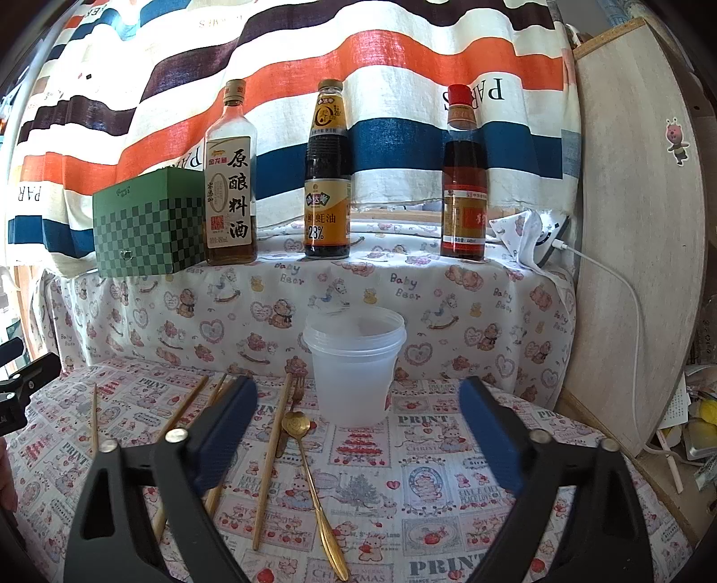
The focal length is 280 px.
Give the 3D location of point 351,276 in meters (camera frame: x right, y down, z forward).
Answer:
(-0.009, -0.028, 0.306)

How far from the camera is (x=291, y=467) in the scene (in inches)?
7.79

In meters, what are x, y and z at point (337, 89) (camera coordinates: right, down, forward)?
(-0.028, -0.278, 0.279)

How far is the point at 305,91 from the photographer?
30.1 cm

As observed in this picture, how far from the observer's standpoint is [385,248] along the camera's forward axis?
15.71 inches

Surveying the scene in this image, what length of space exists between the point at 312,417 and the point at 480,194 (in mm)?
334

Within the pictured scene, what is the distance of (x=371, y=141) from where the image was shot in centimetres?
28.2

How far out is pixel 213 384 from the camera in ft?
1.015

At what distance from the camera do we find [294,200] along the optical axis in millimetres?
366

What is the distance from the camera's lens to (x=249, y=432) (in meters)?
0.236

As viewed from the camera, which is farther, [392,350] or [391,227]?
[391,227]

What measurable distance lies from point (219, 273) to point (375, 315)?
0.193m

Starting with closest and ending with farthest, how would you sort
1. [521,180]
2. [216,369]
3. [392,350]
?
[392,350], [521,180], [216,369]

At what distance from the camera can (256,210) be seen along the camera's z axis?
358 millimetres

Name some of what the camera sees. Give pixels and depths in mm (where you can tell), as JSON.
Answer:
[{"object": "chopstick", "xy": [269, 467], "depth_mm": 192}, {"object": "wooden panel", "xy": [637, 224]}, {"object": "clear plastic cup", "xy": [354, 372]}, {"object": "gold fork", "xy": [297, 390], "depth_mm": 314}, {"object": "gold spoon", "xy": [314, 489], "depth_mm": 177}]

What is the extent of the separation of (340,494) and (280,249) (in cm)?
33.8

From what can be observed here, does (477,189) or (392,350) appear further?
(477,189)

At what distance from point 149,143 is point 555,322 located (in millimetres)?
690
